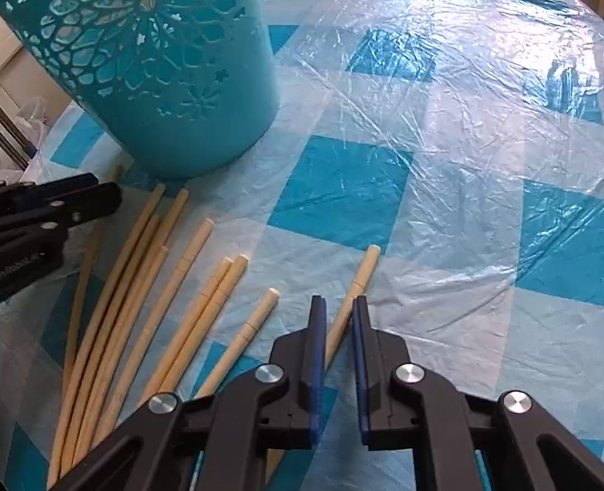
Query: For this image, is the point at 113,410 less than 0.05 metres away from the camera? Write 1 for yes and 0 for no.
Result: 0
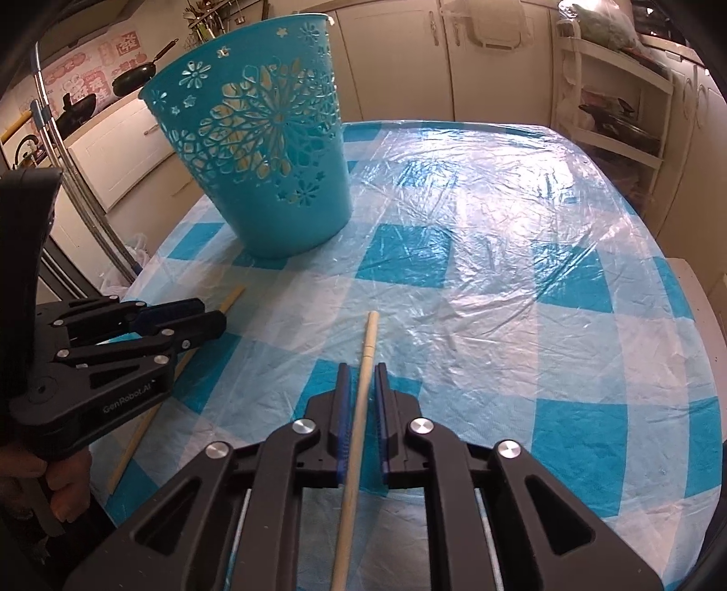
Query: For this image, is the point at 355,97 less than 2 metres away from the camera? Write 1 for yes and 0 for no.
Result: 1
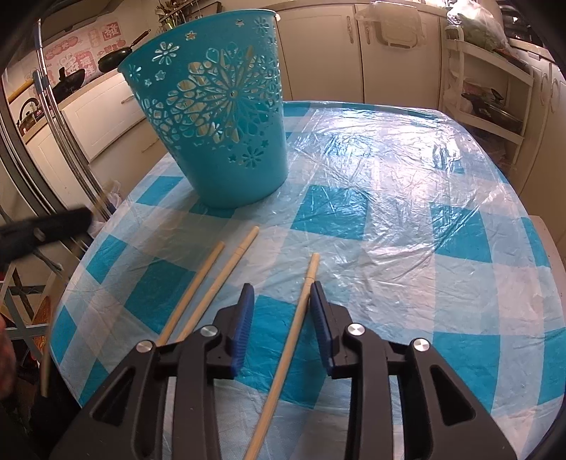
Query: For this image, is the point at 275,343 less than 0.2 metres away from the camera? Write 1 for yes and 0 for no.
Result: 1
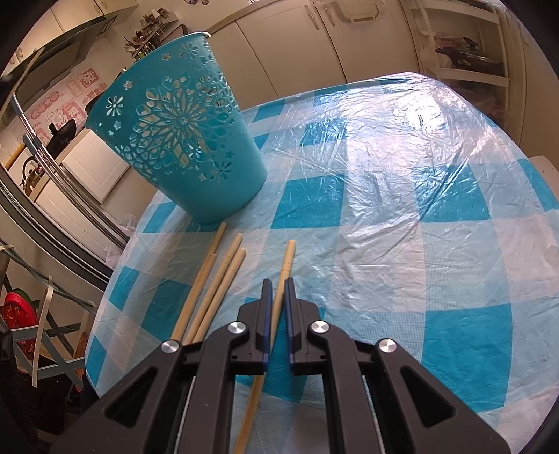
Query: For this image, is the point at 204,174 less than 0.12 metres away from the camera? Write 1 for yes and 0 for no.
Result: 0
